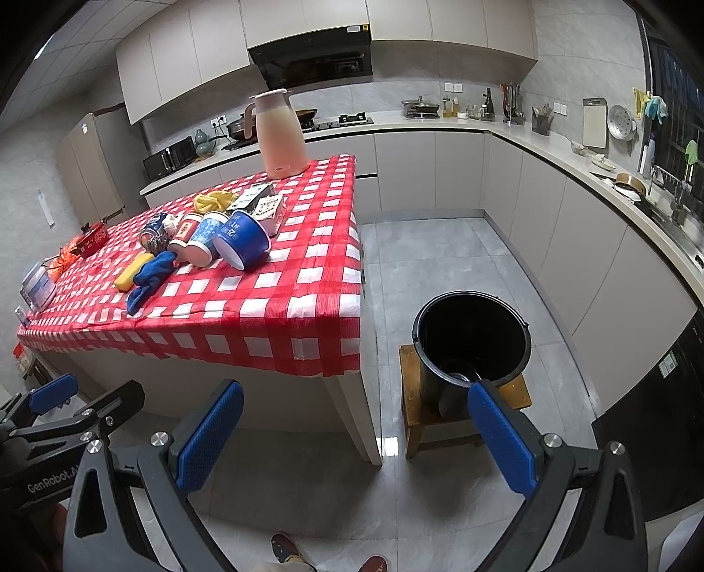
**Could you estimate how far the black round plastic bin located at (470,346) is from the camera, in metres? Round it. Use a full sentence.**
The black round plastic bin located at (470,346) has a depth from the camera of 0.64 metres.

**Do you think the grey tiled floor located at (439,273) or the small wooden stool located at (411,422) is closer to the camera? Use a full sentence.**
Measured from the camera, the closer of the grey tiled floor located at (439,273) and the small wooden stool located at (411,422) is the small wooden stool.

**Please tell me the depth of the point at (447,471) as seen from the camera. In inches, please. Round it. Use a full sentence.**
From the lens, the point at (447,471) is about 33 inches away.

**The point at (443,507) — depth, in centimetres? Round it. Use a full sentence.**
From the viewpoint of this photo, the point at (443,507) is 74 centimetres away.

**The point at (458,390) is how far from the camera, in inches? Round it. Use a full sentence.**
Measured from the camera, the point at (458,390) is 17 inches away.

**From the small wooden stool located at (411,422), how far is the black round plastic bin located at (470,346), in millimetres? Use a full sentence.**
The distance of the small wooden stool located at (411,422) from the black round plastic bin located at (470,346) is about 239 millimetres.

